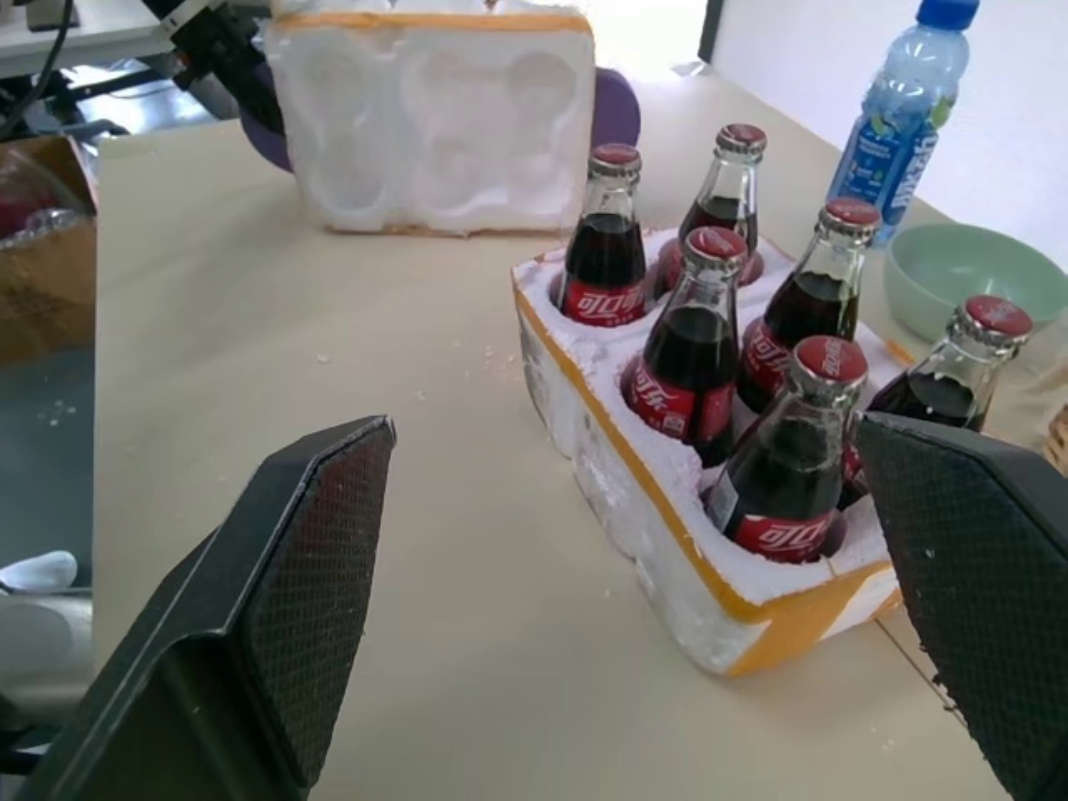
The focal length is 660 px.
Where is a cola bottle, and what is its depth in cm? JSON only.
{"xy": [773, 499], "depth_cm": 26.7}
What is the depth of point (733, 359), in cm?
32.1
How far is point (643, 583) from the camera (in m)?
0.362
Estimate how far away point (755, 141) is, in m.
0.376
